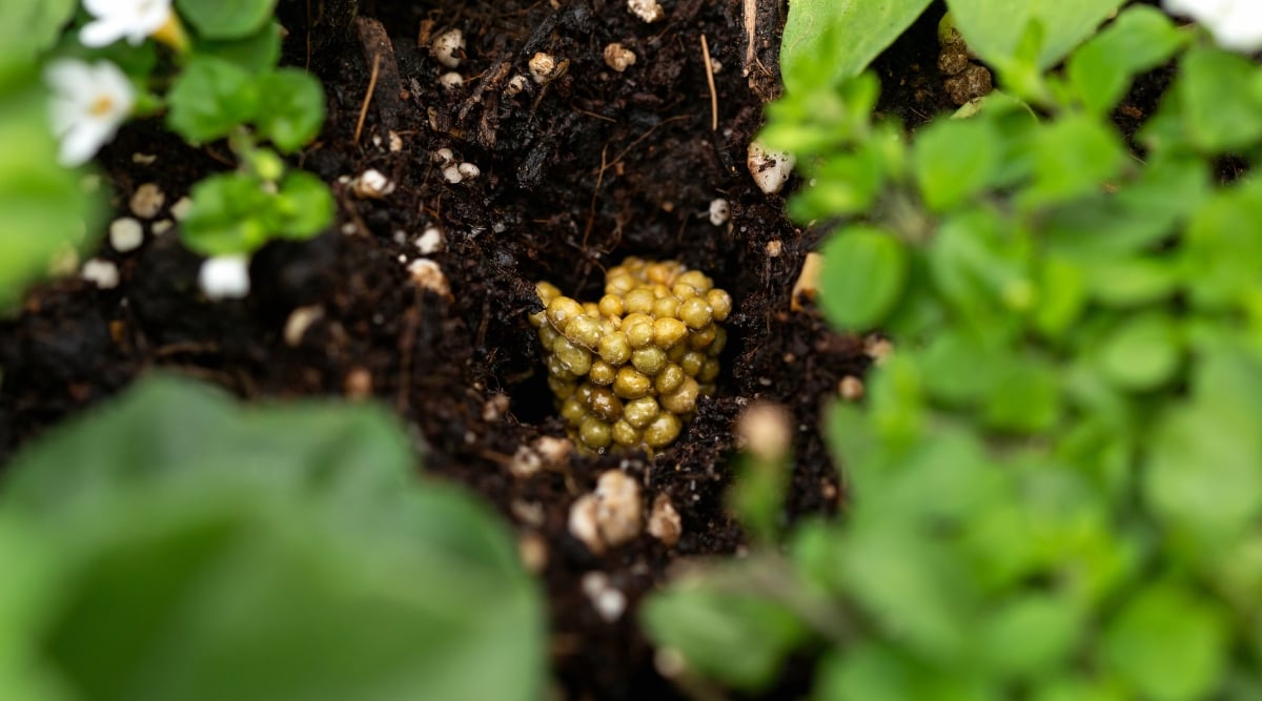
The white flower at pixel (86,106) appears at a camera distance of 18.9 cm.
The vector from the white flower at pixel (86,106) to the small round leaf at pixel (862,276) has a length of 8.9 cm.
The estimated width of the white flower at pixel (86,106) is 1.2 cm.
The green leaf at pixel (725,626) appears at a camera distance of 16.9 cm.
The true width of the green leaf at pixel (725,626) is 1.2 cm.
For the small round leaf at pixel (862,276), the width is 1.1 cm.
